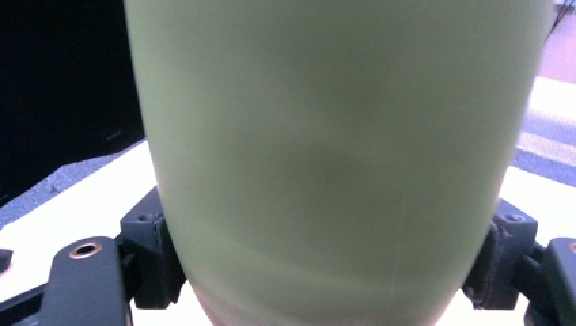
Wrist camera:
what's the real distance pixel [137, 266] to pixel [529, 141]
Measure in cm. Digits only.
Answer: 183.7
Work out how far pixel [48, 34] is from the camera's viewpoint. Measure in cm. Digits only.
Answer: 82.1
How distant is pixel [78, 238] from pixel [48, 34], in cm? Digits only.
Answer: 80.4
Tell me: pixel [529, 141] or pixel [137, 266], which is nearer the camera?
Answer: pixel [137, 266]
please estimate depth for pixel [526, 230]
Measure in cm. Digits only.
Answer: 6.7
